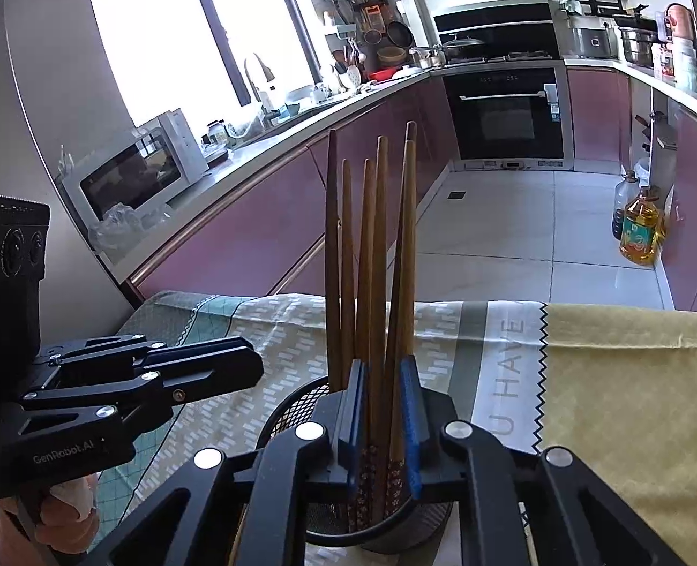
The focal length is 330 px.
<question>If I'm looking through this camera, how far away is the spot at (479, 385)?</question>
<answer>0.222 meters</answer>
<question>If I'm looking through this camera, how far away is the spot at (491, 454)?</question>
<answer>0.062 meters</answer>
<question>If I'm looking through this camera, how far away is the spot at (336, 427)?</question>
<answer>0.082 meters</answer>
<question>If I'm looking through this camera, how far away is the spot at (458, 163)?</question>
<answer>2.163 meters</answer>
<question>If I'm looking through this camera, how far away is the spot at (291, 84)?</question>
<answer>1.814 meters</answer>
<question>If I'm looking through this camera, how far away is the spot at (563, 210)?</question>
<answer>1.467 meters</answer>
